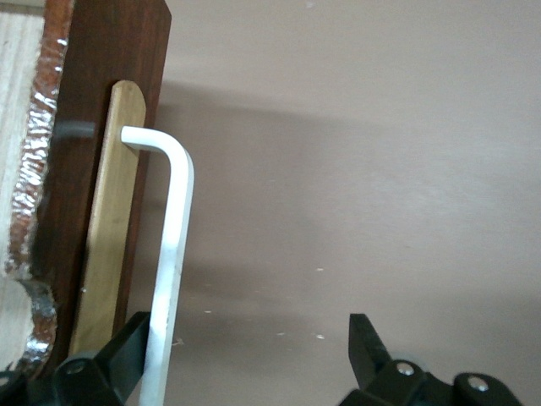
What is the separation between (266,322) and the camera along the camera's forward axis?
0.28 meters

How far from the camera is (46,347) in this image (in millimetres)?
116

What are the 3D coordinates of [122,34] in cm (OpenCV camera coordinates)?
(-6.8, -7.7, 14.6)

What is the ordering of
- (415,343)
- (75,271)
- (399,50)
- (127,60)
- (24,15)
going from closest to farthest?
1. (75,271)
2. (127,60)
3. (24,15)
4. (415,343)
5. (399,50)

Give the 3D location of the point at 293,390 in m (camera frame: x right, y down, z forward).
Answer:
(0.017, 0.153, 0.272)

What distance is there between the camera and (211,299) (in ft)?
0.93

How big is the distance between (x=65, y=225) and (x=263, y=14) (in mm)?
267

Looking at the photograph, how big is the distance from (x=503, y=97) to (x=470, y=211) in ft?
0.34

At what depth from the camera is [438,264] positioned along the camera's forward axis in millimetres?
273

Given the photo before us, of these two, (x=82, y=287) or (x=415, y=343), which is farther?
(x=415, y=343)

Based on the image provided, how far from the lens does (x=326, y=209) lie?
28.4cm

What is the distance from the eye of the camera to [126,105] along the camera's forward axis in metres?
0.15

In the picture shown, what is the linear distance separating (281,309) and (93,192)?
0.19m

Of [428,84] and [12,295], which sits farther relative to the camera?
[428,84]

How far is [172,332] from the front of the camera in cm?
13.7

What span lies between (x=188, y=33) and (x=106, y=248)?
0.24m

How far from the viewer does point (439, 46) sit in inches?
11.38

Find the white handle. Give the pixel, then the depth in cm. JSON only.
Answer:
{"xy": [169, 254], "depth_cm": 13.5}
